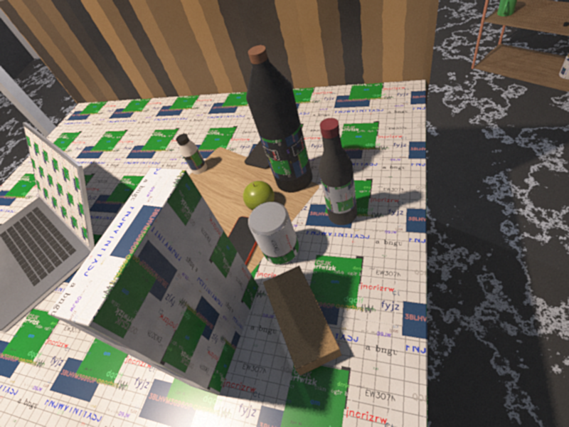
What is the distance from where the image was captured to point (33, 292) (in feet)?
2.452

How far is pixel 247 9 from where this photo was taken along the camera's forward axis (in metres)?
0.881

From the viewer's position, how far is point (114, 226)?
37.2cm

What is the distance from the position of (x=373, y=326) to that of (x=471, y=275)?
807 mm

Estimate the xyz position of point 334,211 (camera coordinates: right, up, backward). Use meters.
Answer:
(0.097, 0.005, -0.657)

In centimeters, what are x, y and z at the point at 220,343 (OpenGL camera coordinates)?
(-9.9, -20.2, -52.8)

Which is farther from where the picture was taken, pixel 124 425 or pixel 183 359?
pixel 124 425

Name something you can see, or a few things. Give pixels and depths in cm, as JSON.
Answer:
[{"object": "can", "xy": [274, 233], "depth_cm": 58.0}, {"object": "bottle", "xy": [278, 123], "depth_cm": 62.5}, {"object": "box", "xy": [301, 321], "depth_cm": 54.7}]

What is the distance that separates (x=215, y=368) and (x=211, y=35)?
0.871 m

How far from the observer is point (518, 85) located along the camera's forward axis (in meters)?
1.715

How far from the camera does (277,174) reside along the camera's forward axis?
2.431 feet

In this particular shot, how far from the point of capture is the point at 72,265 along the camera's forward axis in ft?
2.534

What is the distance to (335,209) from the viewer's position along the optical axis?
652 millimetres

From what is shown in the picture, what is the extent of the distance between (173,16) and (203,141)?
0.350 metres

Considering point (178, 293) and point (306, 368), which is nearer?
point (178, 293)

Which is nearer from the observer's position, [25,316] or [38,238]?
[25,316]

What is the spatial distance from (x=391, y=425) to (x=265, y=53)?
0.591 metres

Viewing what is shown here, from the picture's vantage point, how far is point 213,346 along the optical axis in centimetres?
50.6
